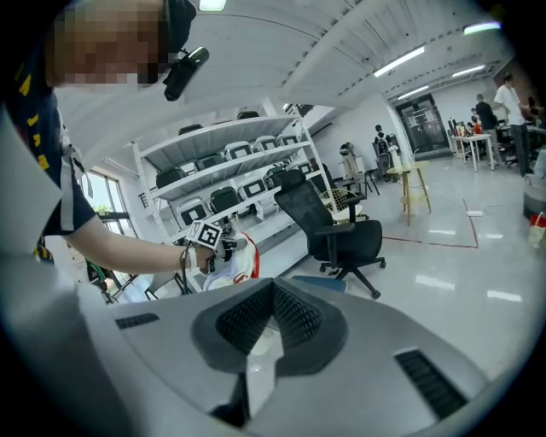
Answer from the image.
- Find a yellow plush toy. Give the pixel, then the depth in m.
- no yellow plush toy in this image
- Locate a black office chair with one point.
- (337, 226)
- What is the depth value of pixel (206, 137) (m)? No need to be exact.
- 1.2 meters
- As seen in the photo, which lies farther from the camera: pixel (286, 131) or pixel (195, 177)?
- pixel (286, 131)
